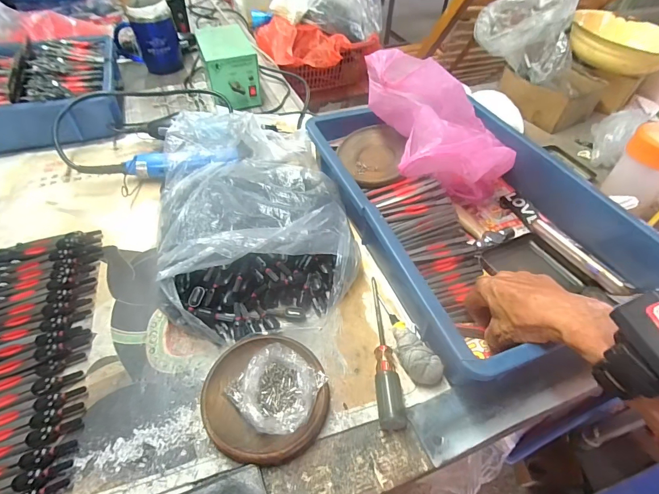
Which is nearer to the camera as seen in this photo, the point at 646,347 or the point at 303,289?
the point at 646,347

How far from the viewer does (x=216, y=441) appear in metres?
0.309

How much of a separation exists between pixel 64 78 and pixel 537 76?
79.2cm

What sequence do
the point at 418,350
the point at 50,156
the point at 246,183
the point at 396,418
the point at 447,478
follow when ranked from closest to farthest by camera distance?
1. the point at 396,418
2. the point at 418,350
3. the point at 246,183
4. the point at 50,156
5. the point at 447,478

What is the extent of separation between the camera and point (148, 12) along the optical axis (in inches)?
28.15

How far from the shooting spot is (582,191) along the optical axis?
1.556 ft

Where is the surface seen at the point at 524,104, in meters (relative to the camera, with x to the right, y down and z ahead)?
(0.359, -0.262, 0.695)

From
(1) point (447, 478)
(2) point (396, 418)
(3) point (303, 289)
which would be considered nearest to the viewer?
(2) point (396, 418)

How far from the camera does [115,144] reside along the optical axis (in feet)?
2.000

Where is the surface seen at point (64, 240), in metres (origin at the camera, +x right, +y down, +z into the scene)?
(-0.325, -0.007, 0.439)

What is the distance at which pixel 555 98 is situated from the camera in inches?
25.90

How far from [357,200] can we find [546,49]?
20.15 inches

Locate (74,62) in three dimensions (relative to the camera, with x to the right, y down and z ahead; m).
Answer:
(-0.453, -0.326, 0.642)

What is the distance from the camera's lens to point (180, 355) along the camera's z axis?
0.378 m

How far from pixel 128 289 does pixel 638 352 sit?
475mm

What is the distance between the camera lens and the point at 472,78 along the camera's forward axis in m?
1.167

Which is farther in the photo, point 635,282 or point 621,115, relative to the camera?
point 621,115

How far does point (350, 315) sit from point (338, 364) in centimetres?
6.1

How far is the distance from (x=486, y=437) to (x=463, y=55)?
3.498ft

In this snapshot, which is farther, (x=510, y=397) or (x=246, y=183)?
(x=246, y=183)

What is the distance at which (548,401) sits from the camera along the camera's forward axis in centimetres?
34.9

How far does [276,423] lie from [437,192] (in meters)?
0.329

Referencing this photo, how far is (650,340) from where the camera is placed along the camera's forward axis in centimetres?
22.8
